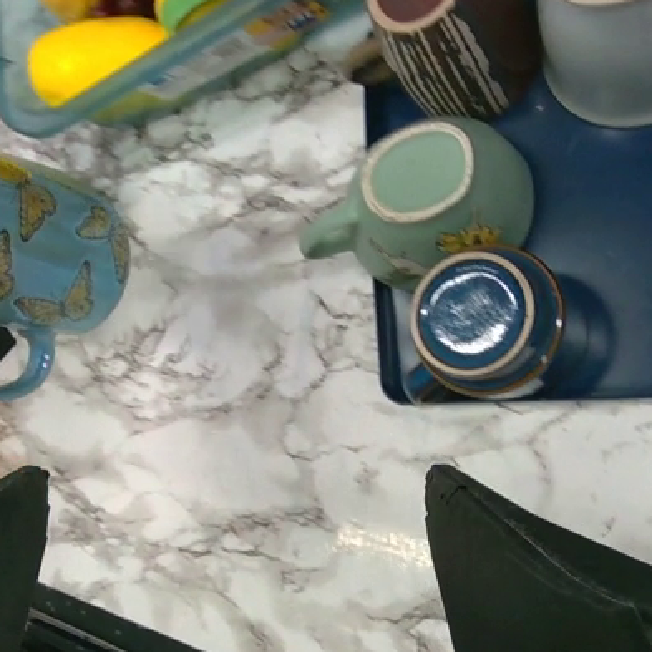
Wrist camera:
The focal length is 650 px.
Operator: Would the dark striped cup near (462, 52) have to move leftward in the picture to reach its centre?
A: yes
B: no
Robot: A
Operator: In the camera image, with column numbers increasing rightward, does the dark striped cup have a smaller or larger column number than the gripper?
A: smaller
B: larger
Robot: B
